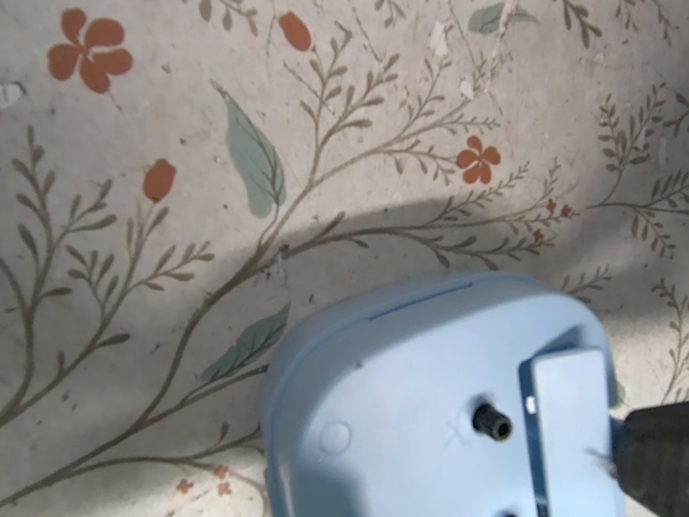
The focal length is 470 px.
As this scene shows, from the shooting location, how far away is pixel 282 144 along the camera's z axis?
4.85 inches

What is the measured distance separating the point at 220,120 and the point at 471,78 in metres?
0.07

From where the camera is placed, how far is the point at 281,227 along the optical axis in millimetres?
125

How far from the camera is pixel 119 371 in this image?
114mm

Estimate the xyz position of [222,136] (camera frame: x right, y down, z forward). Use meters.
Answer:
(-0.030, -0.028, 0.118)

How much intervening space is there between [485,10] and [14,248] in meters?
0.14

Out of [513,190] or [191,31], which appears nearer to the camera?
[191,31]

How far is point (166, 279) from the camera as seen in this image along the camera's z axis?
11.6cm

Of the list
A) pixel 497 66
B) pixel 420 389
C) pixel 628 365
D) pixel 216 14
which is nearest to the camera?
pixel 420 389

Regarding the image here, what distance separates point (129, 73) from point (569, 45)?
4.98 inches

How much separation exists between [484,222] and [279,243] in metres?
0.06

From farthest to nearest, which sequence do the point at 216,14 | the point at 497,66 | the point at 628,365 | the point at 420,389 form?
the point at 628,365, the point at 497,66, the point at 216,14, the point at 420,389

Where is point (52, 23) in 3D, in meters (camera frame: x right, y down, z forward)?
(-0.063, -0.047, 0.105)

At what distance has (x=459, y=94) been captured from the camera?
0.453ft

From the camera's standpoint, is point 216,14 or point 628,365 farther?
point 628,365

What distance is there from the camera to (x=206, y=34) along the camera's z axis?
0.378 feet

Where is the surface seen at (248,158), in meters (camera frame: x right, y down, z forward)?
(-0.024, -0.023, 0.120)

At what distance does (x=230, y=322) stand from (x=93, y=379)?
3.4 cm

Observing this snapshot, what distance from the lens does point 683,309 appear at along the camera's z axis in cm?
17.6

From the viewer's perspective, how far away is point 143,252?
4.50 inches

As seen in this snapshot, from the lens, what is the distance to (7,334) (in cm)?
10.6

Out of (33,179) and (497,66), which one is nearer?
(33,179)

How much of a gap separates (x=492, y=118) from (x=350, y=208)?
5.1cm
